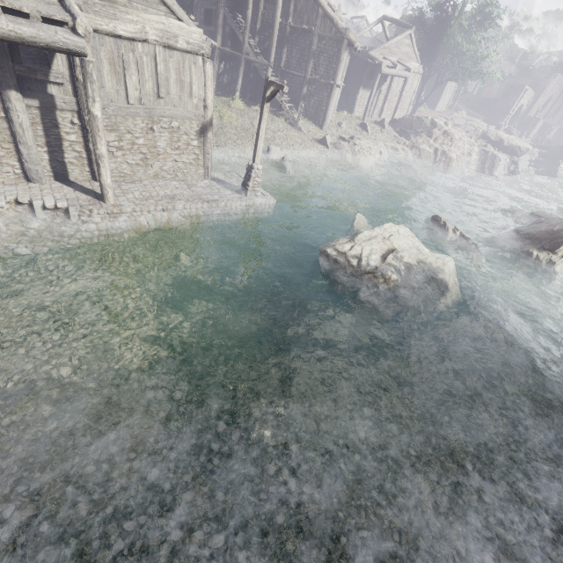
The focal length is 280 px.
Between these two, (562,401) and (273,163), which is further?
(273,163)

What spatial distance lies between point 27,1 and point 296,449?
1349cm

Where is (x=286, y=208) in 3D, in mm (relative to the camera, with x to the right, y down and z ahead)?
(275, -4123, 15992)

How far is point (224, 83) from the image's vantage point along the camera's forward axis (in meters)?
25.9

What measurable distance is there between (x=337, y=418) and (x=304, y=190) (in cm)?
1447

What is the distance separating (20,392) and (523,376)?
47.2 ft

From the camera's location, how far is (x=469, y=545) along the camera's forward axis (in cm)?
539

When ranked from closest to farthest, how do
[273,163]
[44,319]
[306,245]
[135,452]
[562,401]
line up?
[135,452], [44,319], [562,401], [306,245], [273,163]

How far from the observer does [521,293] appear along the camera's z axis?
1447 centimetres

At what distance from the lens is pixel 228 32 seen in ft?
76.4

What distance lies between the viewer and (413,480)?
20.5 ft

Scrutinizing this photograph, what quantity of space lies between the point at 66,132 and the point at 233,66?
20.2 metres

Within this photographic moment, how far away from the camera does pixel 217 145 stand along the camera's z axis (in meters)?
19.2

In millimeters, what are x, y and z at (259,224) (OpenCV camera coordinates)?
(-1126, -2849, 14133)

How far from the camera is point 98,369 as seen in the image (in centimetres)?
713

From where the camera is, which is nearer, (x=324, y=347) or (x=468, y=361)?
(x=324, y=347)

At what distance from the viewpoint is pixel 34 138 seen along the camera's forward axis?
1020 cm

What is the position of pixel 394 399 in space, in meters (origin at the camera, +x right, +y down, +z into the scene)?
(3.18, 3.32, 7.91)

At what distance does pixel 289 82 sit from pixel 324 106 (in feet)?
11.8

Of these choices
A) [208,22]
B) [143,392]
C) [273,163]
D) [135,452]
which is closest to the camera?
[135,452]

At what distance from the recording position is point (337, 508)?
564 cm

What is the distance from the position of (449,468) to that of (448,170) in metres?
31.6

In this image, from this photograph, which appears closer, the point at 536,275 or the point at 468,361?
the point at 468,361
